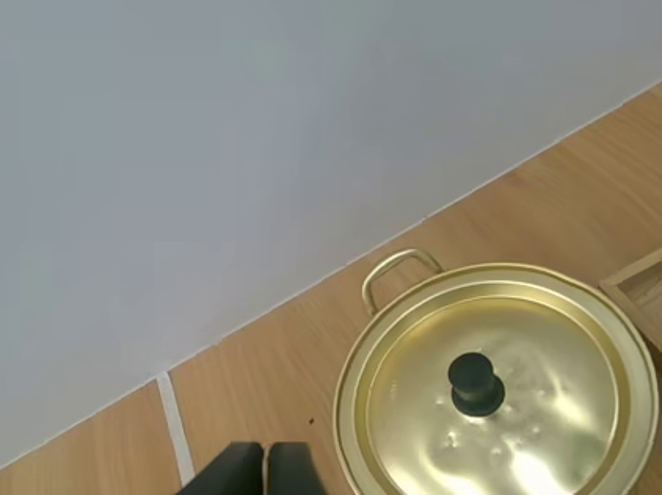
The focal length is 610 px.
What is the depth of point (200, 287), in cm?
47.7
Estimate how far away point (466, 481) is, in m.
0.306
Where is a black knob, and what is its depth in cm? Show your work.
Pixel: (476, 387)
Edges: (460, 356), (488, 413)
Apparent size = sqrt((488 - 460)**2 + (413 - 356)**2) = 64 px
Actual size ~ 3.4 cm
Depth = focal length * actual size / apparent size = 610 * 3.4 / 64 = 32.4 cm
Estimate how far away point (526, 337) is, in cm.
33.5
